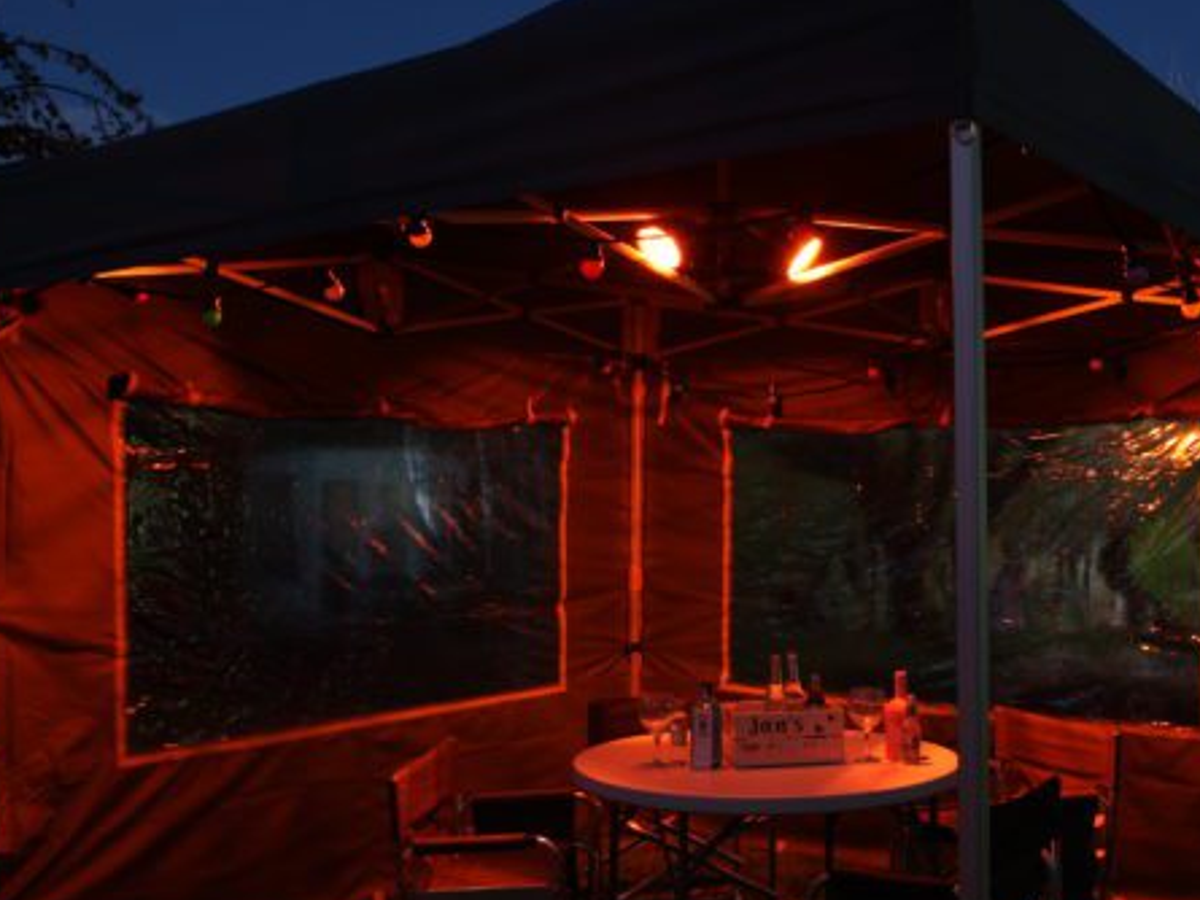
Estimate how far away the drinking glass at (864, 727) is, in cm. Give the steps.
Opposite edges: (864, 687), (862, 755)
Actual size ≈ 22.3 cm
Size in the image = √((864 − 862)² + (755 − 687)²) = 68 px
Focal length ≈ 1330 px
Depth = focal length × actual size ÷ size in the image = 1330 × 22.3 ÷ 68 = 436.2 cm
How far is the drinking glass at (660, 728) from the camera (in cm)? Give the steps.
Opposite edges: (663, 692), (663, 764)
Actual size ≈ 22.8 cm
Size in the image = 764 − 692 = 72 px
Depth = focal length × actual size ÷ size in the image = 1330 × 22.8 ÷ 72 = 421.2 cm
